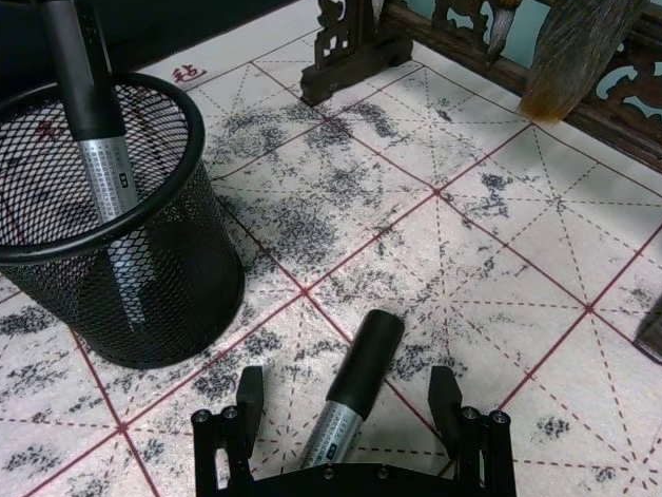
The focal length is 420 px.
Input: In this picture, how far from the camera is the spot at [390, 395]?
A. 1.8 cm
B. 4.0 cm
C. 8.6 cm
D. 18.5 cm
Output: D
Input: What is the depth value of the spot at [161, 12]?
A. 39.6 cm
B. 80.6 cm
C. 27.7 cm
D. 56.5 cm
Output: A
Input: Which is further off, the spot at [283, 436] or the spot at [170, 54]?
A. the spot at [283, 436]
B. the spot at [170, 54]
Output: B
